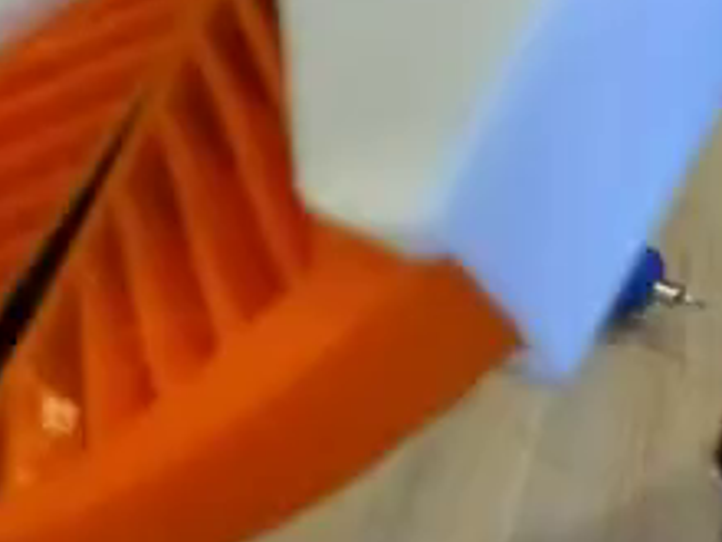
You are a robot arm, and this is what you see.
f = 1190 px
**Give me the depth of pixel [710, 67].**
13.5 centimeters

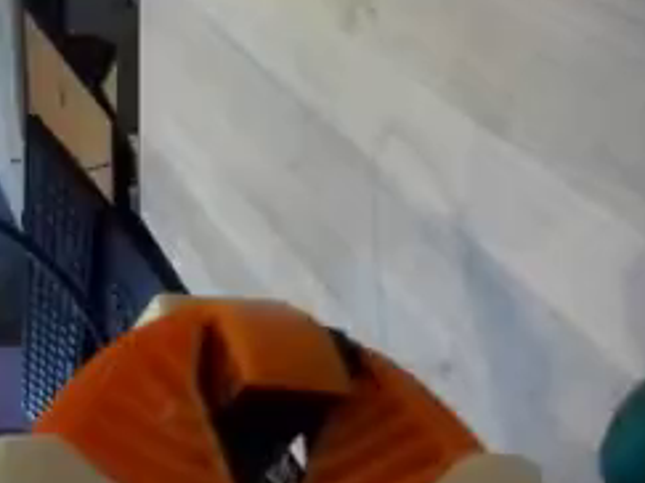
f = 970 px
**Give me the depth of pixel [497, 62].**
36.2 centimeters

